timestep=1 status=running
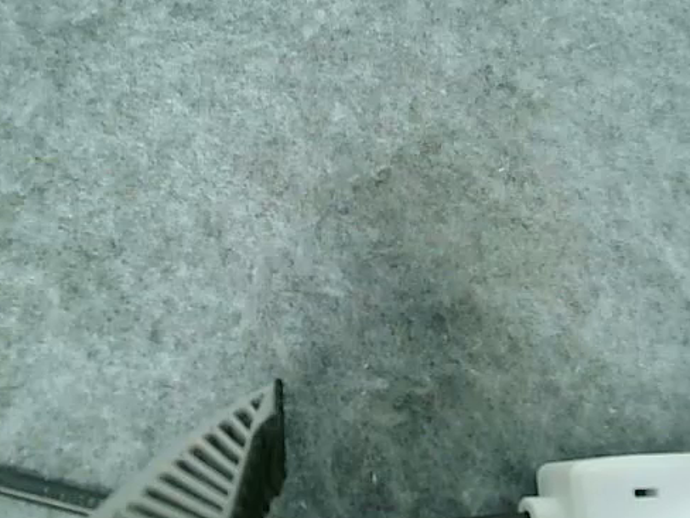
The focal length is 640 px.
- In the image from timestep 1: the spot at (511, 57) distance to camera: 21.4 cm
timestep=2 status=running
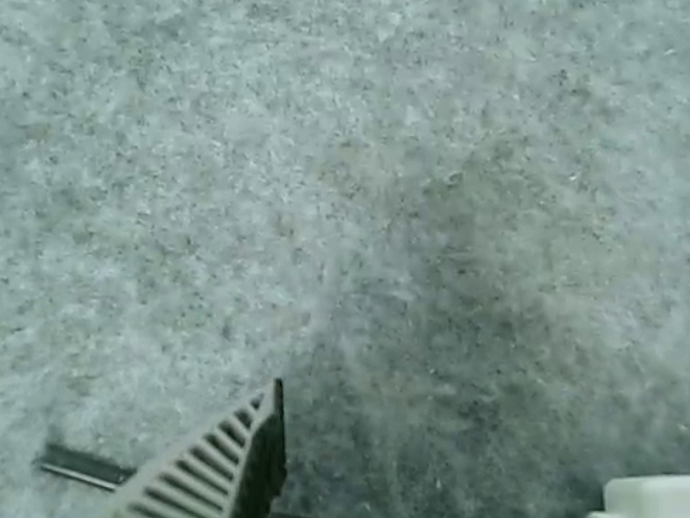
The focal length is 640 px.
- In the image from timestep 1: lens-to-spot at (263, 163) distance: 17.7 cm
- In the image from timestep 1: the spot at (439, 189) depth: 18.8 cm
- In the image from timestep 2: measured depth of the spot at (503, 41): 20.6 cm
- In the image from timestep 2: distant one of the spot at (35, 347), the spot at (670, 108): The spot at (670, 108)
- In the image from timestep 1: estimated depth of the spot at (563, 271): 18.9 cm
